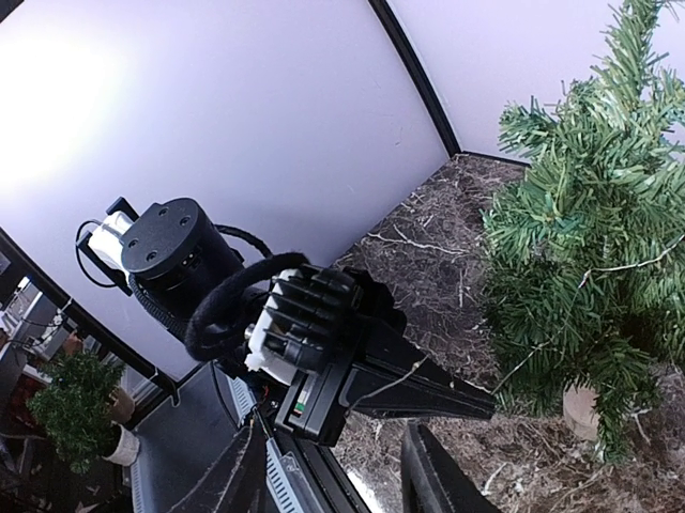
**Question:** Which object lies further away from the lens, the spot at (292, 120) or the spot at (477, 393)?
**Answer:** spot at (292, 120)

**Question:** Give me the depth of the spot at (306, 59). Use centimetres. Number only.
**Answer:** 74.8

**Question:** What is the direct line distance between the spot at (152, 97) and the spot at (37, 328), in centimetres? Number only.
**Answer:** 66.7

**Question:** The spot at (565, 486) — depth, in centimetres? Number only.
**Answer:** 31.2

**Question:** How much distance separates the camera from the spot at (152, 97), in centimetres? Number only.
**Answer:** 63.5

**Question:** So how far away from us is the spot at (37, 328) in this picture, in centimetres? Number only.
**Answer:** 74.0

